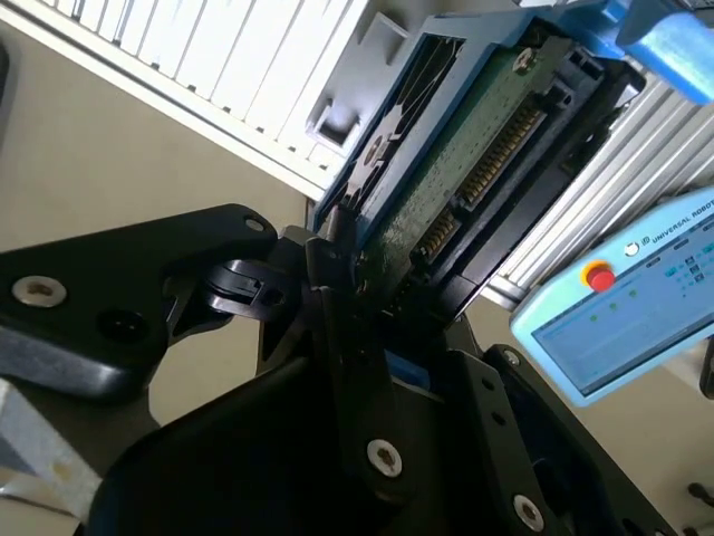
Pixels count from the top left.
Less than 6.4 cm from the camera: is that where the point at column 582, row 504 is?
No
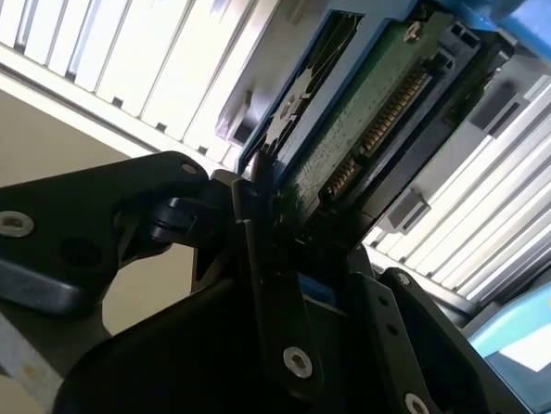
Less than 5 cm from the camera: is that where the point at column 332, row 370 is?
No
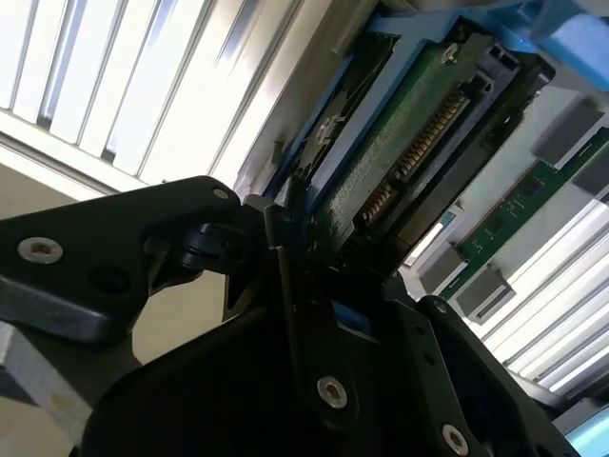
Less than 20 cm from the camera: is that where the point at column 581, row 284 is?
No
